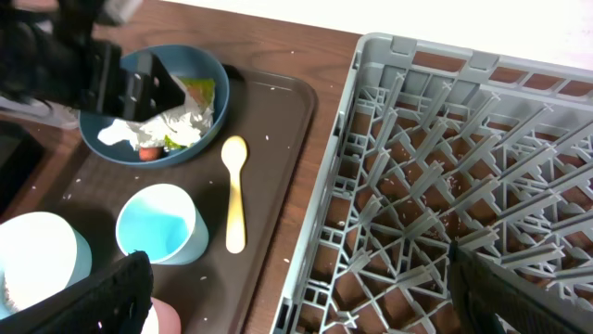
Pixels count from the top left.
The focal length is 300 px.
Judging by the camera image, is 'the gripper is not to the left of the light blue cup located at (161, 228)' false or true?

True

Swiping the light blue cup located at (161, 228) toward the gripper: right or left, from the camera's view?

Right

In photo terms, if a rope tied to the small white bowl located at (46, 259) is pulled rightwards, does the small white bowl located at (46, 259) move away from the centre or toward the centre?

Toward the centre

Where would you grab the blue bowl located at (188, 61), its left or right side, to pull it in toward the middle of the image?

Right

